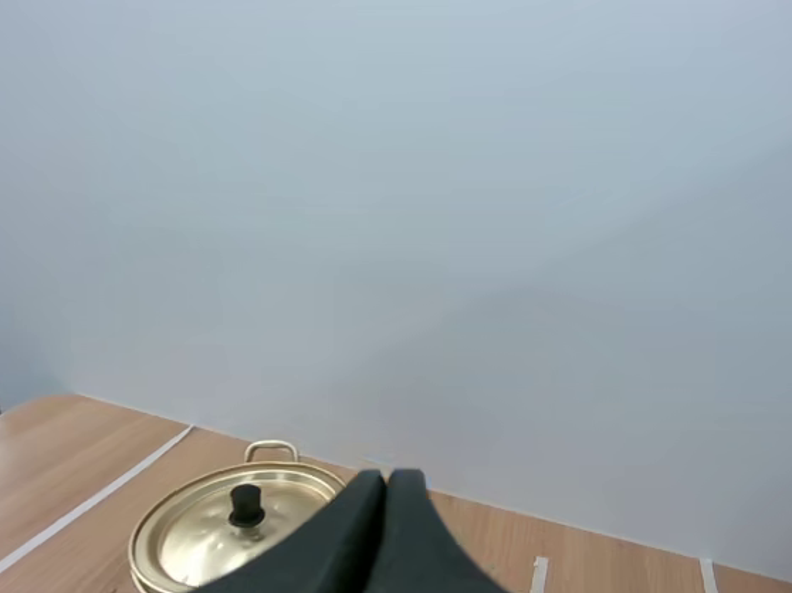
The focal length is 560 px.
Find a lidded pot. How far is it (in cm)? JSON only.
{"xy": [236, 525], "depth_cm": 42.6}
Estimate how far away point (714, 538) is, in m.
0.557
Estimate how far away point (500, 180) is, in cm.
48.5
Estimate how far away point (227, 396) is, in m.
0.661
